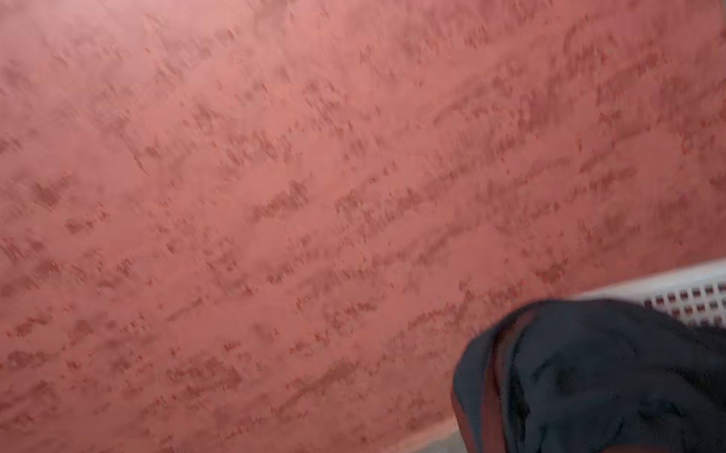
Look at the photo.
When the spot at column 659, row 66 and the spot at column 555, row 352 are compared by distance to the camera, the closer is the spot at column 555, row 352.
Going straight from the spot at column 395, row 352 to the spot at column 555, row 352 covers 24.3 cm.
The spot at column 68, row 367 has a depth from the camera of 62.0 cm.
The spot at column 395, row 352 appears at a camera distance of 57.1 cm.
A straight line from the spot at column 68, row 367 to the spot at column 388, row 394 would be 36.3 cm long.
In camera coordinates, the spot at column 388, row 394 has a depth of 59.6 cm.
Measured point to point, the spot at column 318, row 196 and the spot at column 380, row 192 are 6.1 cm apart.
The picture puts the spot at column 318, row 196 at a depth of 50.6 cm.
